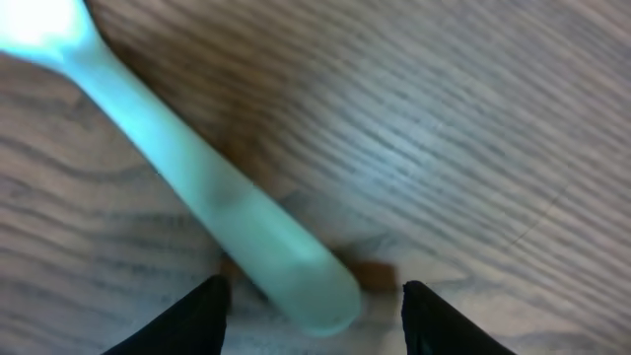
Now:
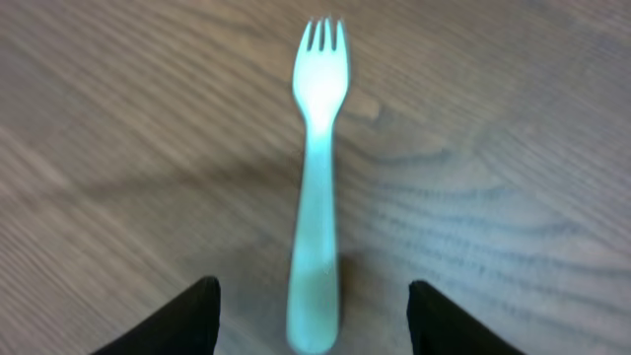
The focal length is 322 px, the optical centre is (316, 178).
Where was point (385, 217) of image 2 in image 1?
[120, 264]
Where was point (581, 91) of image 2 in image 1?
[407, 26]
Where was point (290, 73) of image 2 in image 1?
out of view
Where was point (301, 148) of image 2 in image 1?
out of view
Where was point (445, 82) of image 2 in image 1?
[191, 22]
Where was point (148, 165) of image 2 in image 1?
out of view
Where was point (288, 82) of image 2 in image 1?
out of view
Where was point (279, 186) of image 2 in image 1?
out of view
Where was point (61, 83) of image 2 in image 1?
out of view
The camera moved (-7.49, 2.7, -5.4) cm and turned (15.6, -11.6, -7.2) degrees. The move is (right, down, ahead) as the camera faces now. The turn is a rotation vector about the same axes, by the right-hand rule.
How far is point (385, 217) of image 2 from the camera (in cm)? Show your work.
Match in image 1: (120, 264)
Lens distortion: small
Corrected for the turn = (120, 264) rotated by (-15.6, 11.6, 7.2) degrees = (172, 330)
Parallax in x = 172 - 385 = -213 px
Pixels from centre = 172 - 316 = -144 px
Depth = (focal length × move right - pixels from centre × move ahead) / parallax = (322 × (-7.49) - (-144) × (-5.4)) / (-213) = (-2411.78 - 777.6) / (-213) = -3189.38 / (-213) = 15.0 cm
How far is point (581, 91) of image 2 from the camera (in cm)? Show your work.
Match in image 1: (407, 26)
Lens distortion: small
Corrected for the turn = (407, 26) rotated by (-15.6, 11.6, 7.2) degrees = (485, 131)
Parallax in x = 485 - 581 = -96 px
Pixels from centre = 485 - 316 = 169 px
Depth = (focal length × move right - pixels from centre × move ahead) / parallax = (322 × (-7.49) - 169 × (-5.4)) / (-96) = (-2411.78 - (-912.6)) / (-96) = -1499.18 / (-96) = 15.6 cm
